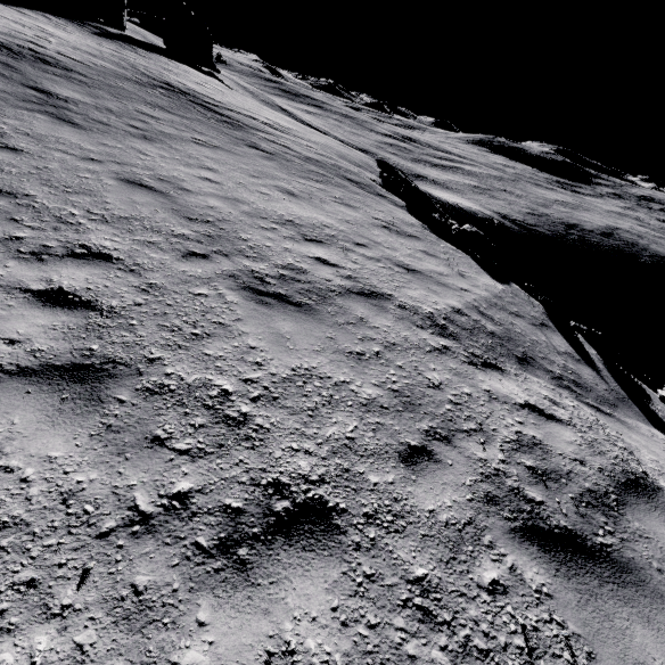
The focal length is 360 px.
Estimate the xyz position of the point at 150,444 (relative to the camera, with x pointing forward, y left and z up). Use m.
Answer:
(2.74, 1.38, -0.84)

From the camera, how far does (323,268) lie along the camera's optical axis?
641 centimetres

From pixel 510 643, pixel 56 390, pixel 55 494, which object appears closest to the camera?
pixel 55 494

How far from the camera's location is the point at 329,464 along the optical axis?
123 inches

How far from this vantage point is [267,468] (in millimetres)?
2891

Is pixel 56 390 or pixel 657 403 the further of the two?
pixel 657 403

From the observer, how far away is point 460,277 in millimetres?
8976

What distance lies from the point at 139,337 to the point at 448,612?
11.3ft

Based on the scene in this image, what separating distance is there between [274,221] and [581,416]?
6461 mm

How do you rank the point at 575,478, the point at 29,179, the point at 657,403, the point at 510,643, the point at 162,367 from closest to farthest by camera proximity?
the point at 510,643, the point at 162,367, the point at 575,478, the point at 29,179, the point at 657,403

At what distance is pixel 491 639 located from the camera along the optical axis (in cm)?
241

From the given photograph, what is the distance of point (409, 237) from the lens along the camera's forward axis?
10.3 m

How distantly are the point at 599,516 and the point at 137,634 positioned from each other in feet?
13.0

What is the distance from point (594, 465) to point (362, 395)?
2769 mm

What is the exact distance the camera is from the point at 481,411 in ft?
14.4

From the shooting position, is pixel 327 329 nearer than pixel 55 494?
No

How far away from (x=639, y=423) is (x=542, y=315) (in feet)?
10.3

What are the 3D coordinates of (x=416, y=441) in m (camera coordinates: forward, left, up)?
(3.65, -0.82, -1.07)

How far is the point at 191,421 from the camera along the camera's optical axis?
3.02 metres

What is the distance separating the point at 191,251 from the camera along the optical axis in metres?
5.45

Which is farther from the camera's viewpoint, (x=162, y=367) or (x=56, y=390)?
(x=162, y=367)

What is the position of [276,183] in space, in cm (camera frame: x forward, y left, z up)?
(1026, 162, 426)

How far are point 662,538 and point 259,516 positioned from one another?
3.89 metres
